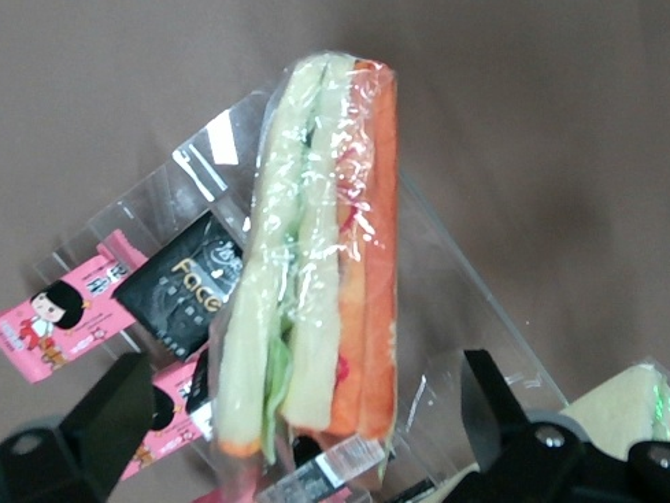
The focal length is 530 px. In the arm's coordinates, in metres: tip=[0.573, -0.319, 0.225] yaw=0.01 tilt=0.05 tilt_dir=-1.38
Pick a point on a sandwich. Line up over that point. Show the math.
Sandwich: at (310, 272)
Where the gripper would land: (311, 356)
Offset right in the picture ≈ 0.000 m
Offset up in the picture ≈ 0.023 m
Picture right, in the arm's axes = (cos(yaw), sin(yaw)) = (cos(0.01), sin(0.01)) = (1.000, 0.010)
Picture up, in the arm's axes = (-sin(yaw), cos(yaw)) = (-0.010, 1.000)
Move = offset right · picture right + offset up · picture up = 0.000 · (1.000, 0.010) + 0.023 · (-0.010, 1.000) = (0.000, 0.023) m
Target = tip + move = (0.573, -0.319) + (0.000, 0.023) = (0.573, -0.296) m
Distance to move = √(0.000² + 0.023²) = 0.023 m
Lined up before the move (within 0.02 m)? 0.023 ≥ 0.02, so no
